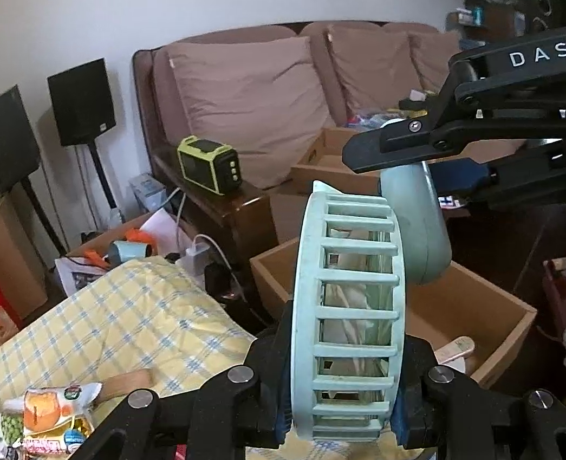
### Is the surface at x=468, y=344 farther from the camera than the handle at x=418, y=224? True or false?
true

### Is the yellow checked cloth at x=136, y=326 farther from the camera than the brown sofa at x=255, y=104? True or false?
false

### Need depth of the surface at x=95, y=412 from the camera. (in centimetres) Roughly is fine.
Along the camera's viewing axis, the surface at x=95, y=412 is 25 cm out.

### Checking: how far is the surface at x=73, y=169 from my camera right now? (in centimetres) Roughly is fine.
Looking through the camera, the surface at x=73, y=169 is about 99 cm away.

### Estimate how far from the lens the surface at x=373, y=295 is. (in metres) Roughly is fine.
Looking through the camera, the surface at x=373, y=295 is about 0.09 m away.

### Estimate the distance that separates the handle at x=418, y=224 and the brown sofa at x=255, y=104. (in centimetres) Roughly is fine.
As the crow flies, the handle at x=418, y=224 to the brown sofa at x=255, y=104 is 96 cm.

